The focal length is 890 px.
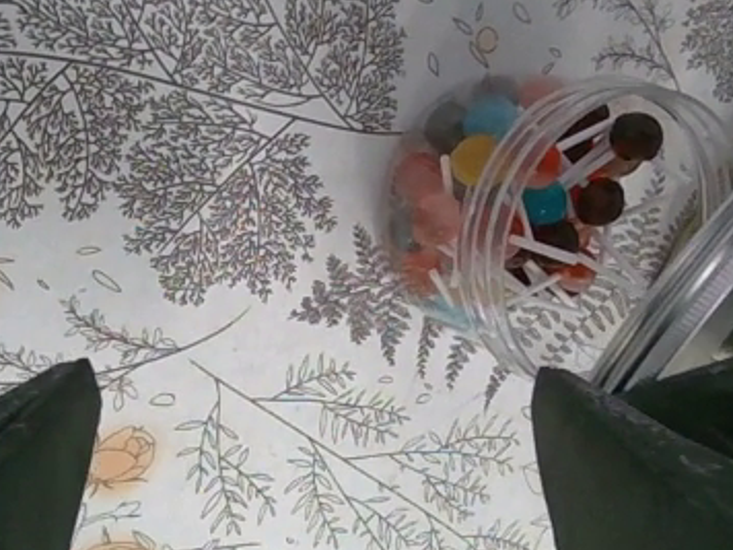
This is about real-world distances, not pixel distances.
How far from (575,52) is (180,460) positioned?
0.17 meters

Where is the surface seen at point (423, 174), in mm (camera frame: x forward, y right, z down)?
(258, 16, -29)

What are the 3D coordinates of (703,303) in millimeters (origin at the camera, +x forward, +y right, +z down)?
(193, 72, 6)

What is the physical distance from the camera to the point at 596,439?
115mm

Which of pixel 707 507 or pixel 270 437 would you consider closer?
pixel 707 507

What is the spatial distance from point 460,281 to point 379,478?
0.08m

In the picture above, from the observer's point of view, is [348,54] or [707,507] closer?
[707,507]

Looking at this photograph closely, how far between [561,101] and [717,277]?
6.3 cm

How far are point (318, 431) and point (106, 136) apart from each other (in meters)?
0.11

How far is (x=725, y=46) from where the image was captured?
1.018 ft

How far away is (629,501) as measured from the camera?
10.3cm

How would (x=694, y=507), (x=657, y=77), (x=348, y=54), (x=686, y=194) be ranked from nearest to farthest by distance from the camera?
(x=694, y=507) < (x=348, y=54) < (x=657, y=77) < (x=686, y=194)

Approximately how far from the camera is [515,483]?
320mm

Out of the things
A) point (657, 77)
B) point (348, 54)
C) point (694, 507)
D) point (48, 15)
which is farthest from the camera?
point (657, 77)

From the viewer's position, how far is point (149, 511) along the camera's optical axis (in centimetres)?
25.6

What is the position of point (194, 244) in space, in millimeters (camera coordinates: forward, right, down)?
(240, -47, -8)

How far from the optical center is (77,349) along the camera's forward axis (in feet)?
0.76

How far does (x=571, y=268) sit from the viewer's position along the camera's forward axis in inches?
10.56

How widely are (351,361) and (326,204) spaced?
0.05 meters

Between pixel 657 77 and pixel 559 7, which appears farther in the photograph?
pixel 657 77

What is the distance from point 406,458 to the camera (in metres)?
0.29

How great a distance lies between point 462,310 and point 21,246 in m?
0.13

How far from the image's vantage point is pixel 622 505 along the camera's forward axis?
0.10 metres
